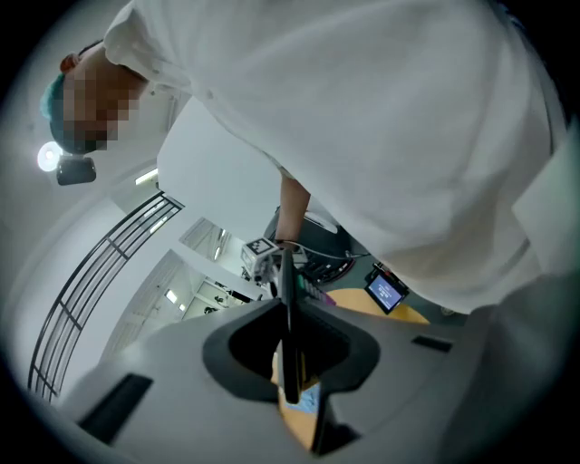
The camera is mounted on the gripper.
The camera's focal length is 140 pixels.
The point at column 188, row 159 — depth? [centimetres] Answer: 185.0 centimetres.
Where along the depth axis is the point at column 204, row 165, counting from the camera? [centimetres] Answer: 189.7 centimetres.
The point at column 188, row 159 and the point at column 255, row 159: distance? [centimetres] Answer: roughly 124.0 centimetres
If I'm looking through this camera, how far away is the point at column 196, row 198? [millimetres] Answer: I'd estimate 2392 millimetres.
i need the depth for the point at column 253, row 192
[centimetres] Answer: Its depth is about 209.1 centimetres.
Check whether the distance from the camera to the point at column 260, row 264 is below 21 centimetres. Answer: Nope
